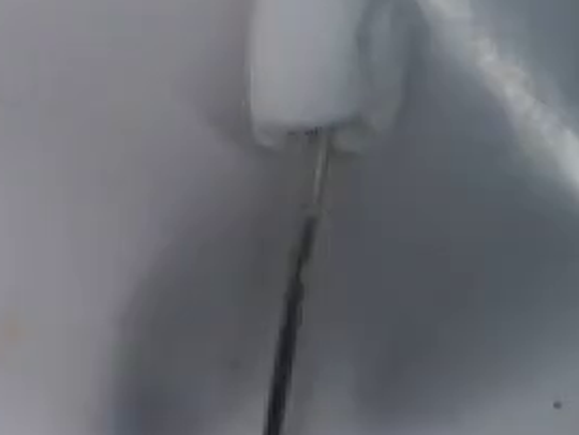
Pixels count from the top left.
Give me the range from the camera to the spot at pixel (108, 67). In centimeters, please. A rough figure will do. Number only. 14
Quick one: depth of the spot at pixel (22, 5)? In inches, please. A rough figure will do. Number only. 5
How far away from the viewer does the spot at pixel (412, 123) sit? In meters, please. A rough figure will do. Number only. 0.15
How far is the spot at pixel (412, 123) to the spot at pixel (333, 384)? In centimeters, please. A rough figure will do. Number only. 4
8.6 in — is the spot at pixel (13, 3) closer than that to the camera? yes
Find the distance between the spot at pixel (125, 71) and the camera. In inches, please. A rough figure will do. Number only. 5
